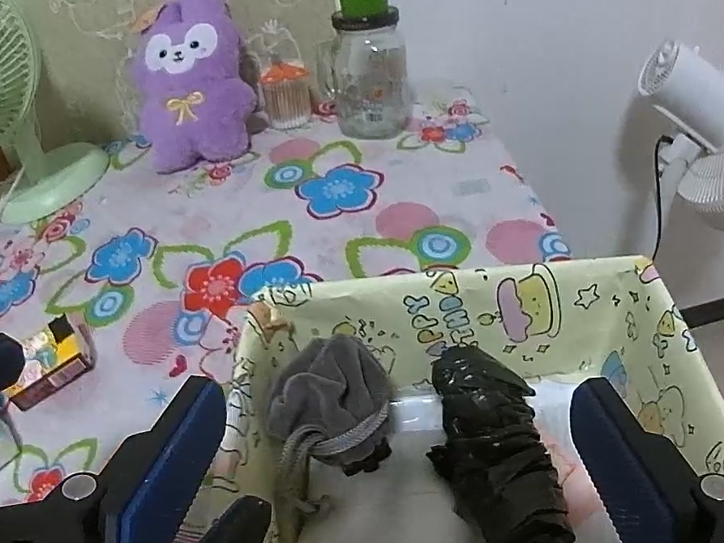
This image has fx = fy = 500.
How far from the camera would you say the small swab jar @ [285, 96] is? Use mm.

572 mm.

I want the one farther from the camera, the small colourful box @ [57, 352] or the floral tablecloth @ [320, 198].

The floral tablecloth.

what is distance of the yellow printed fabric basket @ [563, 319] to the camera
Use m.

0.24 m.

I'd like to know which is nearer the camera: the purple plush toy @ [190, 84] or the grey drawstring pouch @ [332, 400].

The grey drawstring pouch.

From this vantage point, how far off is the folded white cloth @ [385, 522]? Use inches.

7 in.

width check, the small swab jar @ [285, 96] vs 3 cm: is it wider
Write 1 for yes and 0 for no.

1

